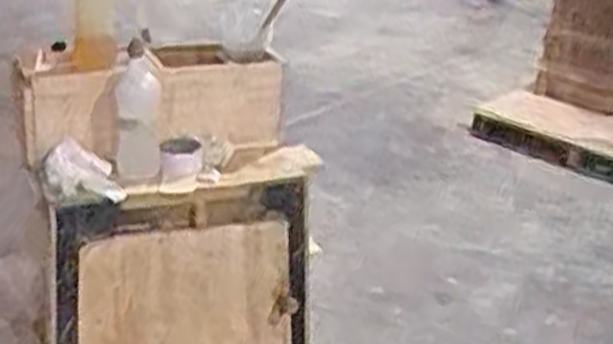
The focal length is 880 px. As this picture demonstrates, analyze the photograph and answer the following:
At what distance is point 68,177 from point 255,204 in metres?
0.33

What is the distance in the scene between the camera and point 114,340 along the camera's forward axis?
162.5 centimetres

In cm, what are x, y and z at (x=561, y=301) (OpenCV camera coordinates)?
(64.6, 32.8, 224.8)

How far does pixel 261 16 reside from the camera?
1573 millimetres

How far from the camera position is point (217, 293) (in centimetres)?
166.4

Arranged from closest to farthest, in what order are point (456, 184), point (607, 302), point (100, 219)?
point (100, 219) < point (607, 302) < point (456, 184)

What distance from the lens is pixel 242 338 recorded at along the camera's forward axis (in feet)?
5.64

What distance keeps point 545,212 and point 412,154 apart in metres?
0.55

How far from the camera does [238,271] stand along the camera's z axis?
164.4 cm

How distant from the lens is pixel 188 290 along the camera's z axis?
163.9cm

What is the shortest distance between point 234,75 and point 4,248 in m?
0.52

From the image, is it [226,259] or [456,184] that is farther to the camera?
[456,184]

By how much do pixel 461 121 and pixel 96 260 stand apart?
1.66 metres

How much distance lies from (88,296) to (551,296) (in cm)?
124.6

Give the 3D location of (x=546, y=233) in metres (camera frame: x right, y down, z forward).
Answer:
(0.692, 0.176, 2.548)

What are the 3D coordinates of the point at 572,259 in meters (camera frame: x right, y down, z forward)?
(0.743, 0.243, 2.468)

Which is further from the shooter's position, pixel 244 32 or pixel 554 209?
pixel 554 209

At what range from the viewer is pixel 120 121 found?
60.78 inches

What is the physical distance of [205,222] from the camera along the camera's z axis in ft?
5.16

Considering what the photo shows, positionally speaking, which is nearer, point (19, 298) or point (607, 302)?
point (19, 298)

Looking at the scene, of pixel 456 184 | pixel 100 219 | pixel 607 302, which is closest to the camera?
pixel 100 219

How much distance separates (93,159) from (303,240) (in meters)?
0.40

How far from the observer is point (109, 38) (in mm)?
1521
